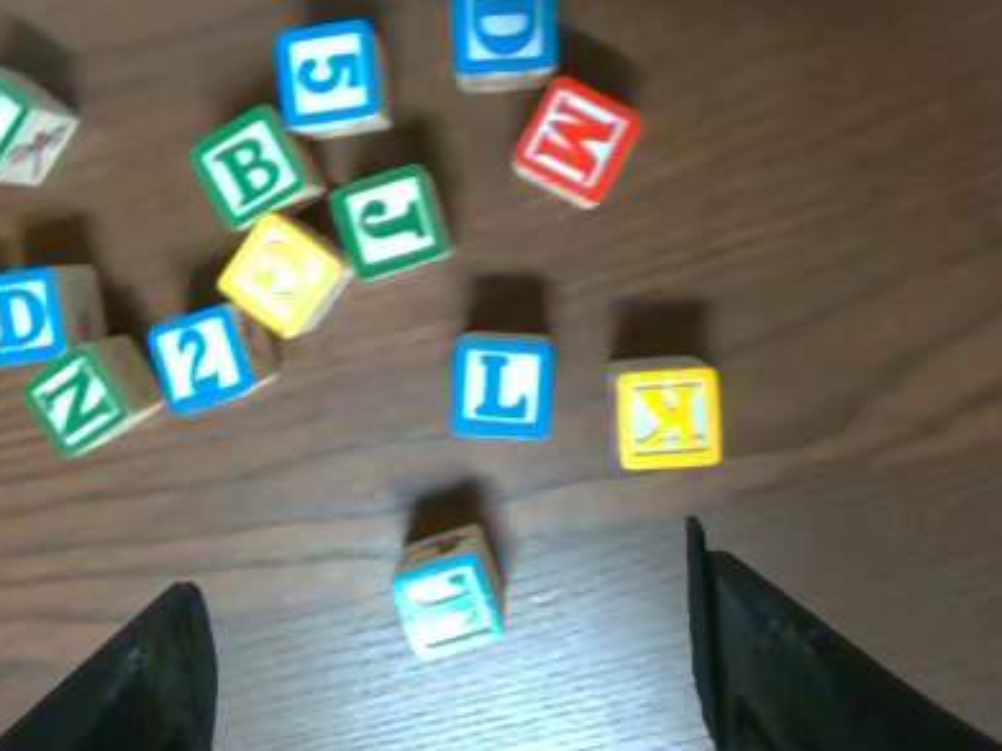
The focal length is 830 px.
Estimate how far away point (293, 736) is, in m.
0.312
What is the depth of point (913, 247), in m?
0.273
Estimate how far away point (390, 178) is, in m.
0.259
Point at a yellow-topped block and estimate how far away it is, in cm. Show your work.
Position in the image: (285, 275)
Edges: (243, 247), (329, 307)
Span in pixels = √((329 - 243)² + (307 - 247)²) = 105 px
Physical span ≈ 3.3 cm
Distance from the camera = focal length × physical span / span in pixels = 830 × 3.3 / 105 = 26.1 cm
